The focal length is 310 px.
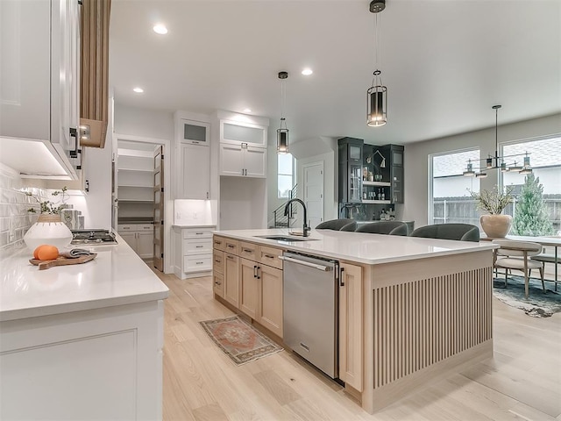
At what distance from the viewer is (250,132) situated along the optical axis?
227 inches

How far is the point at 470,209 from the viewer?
6.97 metres

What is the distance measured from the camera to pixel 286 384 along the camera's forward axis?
2025 millimetres

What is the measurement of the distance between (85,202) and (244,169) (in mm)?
2674

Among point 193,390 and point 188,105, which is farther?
point 188,105

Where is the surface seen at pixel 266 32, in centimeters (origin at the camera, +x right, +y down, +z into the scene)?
(-14, -169, 297)

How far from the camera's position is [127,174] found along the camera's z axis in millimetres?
7137

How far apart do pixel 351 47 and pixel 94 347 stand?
3.38m

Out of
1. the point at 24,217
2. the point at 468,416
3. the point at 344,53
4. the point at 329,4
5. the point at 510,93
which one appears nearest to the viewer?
the point at 468,416

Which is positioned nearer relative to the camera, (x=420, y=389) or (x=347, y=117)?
(x=420, y=389)

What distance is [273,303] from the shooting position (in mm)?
2621

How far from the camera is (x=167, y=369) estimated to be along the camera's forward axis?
2.21 m

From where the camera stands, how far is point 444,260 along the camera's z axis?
6.73ft

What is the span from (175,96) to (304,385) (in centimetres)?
425

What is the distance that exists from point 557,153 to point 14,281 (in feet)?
24.6

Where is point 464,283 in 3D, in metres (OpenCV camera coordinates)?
(1.28, 0.51, 2.19)

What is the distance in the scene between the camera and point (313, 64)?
363 centimetres

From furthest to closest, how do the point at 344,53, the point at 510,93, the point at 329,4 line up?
the point at 510,93, the point at 344,53, the point at 329,4

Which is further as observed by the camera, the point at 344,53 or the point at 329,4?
the point at 344,53

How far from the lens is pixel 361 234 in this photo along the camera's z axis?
3.27 meters

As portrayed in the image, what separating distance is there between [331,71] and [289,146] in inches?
174

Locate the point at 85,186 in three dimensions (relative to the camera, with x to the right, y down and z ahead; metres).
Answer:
(-2.16, -0.27, 3.47)

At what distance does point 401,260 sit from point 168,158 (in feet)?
15.2
